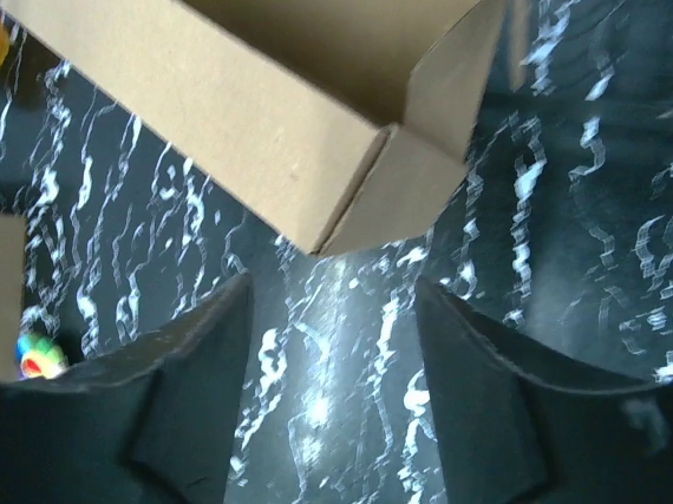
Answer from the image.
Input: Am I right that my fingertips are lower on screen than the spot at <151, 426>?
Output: no
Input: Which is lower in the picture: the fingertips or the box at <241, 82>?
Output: the fingertips
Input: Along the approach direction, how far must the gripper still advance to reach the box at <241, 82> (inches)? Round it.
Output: 4 inches
